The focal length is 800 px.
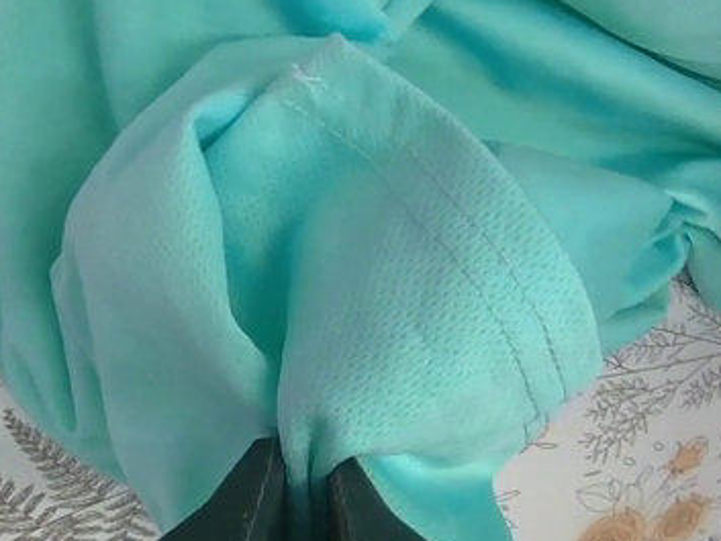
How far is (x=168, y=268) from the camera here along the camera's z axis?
143 mm

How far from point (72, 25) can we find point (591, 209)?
14.5 cm

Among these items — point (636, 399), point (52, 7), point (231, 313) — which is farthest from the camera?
point (636, 399)

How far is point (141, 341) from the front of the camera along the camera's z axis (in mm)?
152

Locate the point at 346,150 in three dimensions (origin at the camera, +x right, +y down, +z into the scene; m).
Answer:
(-0.003, -0.022, 0.151)

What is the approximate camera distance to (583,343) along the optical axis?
0.445ft

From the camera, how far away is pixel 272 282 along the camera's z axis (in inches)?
6.05

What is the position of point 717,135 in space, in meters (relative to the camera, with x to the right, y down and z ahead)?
(0.110, -0.041, 0.261)

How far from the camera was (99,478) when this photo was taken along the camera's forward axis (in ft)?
0.793

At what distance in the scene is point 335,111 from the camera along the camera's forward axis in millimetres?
152

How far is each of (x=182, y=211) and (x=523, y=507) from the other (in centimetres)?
23.4

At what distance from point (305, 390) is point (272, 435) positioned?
16mm

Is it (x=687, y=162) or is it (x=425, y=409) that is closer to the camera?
(x=425, y=409)

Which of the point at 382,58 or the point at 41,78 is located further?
the point at 382,58

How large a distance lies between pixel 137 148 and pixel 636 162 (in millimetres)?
166

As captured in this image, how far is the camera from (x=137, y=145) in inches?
6.38

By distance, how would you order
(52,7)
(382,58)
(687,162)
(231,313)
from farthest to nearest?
(687,162), (382,58), (52,7), (231,313)

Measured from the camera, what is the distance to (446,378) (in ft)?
0.422

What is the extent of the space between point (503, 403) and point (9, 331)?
13.3 cm

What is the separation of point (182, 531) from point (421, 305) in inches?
2.15

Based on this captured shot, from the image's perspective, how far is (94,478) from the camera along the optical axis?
241 mm

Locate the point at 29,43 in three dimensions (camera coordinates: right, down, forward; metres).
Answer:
(-0.077, -0.052, 0.188)

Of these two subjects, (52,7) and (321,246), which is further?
(52,7)
